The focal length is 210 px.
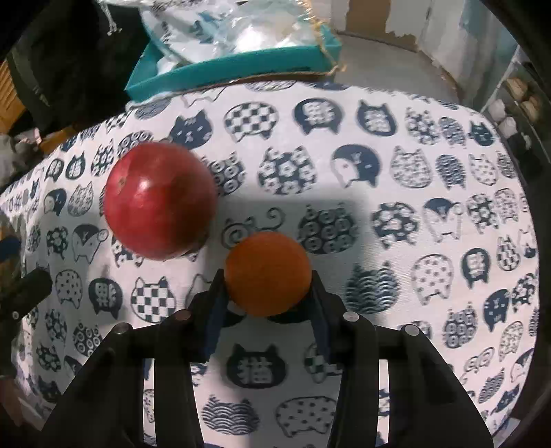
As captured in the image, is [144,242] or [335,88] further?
[335,88]

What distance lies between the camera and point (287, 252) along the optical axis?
0.098 meters

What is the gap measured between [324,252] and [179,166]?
0.329ft

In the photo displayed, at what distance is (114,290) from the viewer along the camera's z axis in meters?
0.131

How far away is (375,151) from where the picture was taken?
14.3 cm

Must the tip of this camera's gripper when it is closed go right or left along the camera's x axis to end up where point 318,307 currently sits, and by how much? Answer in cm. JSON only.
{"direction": "right", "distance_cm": 2.0}

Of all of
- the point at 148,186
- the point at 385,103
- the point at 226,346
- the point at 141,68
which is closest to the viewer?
the point at 148,186

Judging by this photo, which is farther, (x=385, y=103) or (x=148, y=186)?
(x=385, y=103)

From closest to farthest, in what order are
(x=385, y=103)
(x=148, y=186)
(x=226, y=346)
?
(x=148, y=186), (x=226, y=346), (x=385, y=103)

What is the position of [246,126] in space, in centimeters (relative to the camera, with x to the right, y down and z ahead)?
(-1.6, -7.5, 15.2)

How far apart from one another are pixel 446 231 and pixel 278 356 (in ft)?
0.514

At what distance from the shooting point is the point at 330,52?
234 mm

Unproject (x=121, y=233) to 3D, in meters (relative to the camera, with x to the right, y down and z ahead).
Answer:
(-0.076, 0.006, 0.093)

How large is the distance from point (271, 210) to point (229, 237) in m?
0.034

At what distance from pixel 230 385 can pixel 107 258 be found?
0.446ft

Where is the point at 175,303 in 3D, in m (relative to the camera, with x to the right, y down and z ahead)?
(-0.062, 0.055, 0.128)

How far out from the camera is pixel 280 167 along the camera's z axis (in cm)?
14.7

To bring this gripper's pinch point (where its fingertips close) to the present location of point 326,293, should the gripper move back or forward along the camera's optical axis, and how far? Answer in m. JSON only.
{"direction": "back", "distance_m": 0.041}

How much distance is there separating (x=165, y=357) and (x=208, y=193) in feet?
0.277

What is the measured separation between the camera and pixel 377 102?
14.3cm

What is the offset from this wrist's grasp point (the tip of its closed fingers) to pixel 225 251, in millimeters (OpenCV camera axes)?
(-28, -18, 9)

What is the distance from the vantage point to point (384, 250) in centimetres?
12.9

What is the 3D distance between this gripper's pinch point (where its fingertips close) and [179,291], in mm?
61

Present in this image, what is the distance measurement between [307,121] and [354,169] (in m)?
0.051

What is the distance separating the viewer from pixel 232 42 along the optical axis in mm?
252

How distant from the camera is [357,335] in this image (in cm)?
6.1
